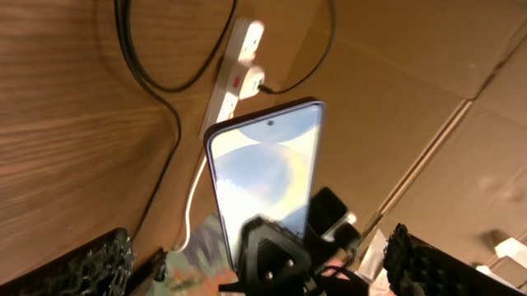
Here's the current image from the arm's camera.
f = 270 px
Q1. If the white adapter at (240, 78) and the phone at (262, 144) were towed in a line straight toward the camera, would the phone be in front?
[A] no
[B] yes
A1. [B]

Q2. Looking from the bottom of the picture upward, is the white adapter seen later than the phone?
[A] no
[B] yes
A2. [B]

